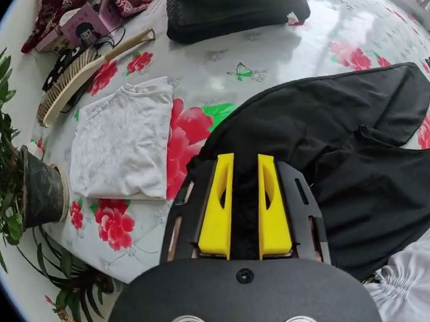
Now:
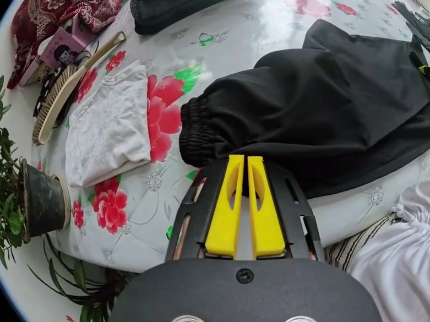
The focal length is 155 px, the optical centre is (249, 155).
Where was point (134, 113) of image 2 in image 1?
[154, 143]
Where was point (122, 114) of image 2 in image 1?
[140, 141]
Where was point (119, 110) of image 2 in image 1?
[137, 136]
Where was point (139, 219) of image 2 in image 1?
[146, 247]
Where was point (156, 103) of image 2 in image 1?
[179, 136]
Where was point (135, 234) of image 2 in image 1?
[139, 258]
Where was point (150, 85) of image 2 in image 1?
[175, 112]
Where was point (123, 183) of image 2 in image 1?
[131, 208]
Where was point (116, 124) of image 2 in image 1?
[133, 151]
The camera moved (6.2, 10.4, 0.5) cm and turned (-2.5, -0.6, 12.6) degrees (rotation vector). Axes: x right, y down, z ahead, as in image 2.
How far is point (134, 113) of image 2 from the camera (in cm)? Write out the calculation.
Match in image 1: (154, 143)
Lens distortion: too large to triangulate
Depth by eye ≈ 29.0 cm
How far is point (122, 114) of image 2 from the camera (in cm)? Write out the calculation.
Match in image 1: (140, 141)
Lens distortion: too large to triangulate
Depth by eye ≈ 27.6 cm
